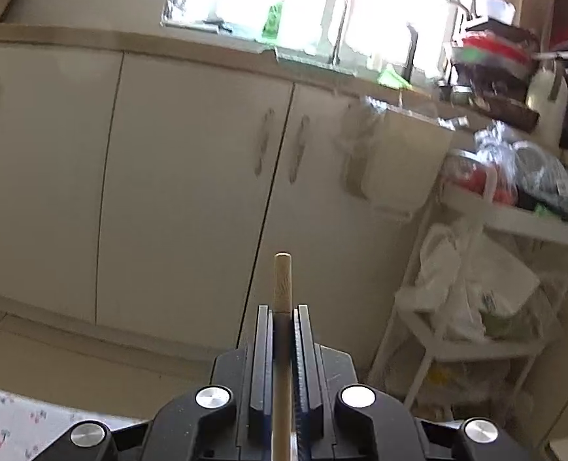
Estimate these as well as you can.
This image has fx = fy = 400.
Operator: Please report the distance between the lens and point 129,75. Round it. Write numbers in words.
Robot: Thirty inches
Operator: How far is point 419,142 away from point 357,431? Round it. Write numbers in words.
Robot: Twenty-eight inches
Operator: Is the gap between the camera and point 357,431 smaller than 1 inch? Yes or no?
Robot: No
Operator: Report the point-to-point distance between point 129,75 and point 46,407. Round it. Write numbers in words.
Robot: Twenty-eight inches
Operator: Kindly provide the distance between point 293,38 and point 159,5. Round it. Write numbers in words.
Robot: Nineteen inches
Operator: For my depth test, please say which of point 419,142 and point 46,407 is the farther object.
Robot: Point 419,142
Operator: Let me know the depth of point 159,5. Round it. Write numbers in words.
Robot: Forty-seven inches
